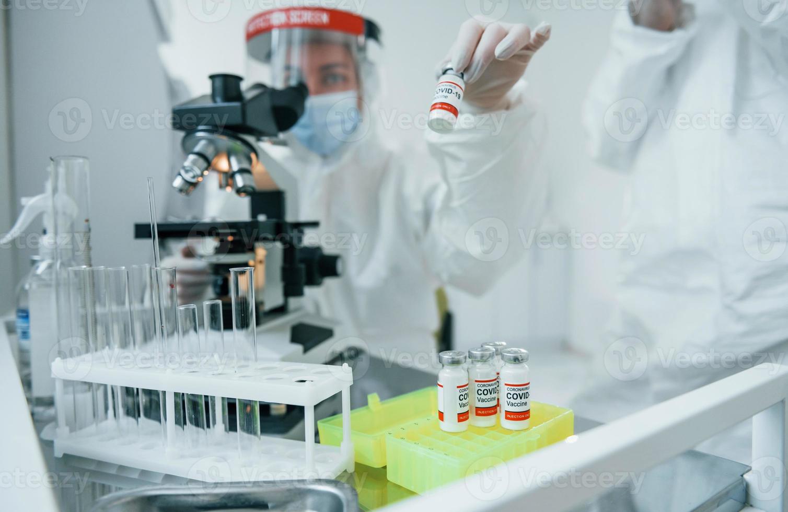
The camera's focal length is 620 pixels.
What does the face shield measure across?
Around 194 mm, I'd say.
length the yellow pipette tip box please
Around 166 mm long.
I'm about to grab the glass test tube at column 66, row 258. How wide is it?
That'd be about 29 mm.
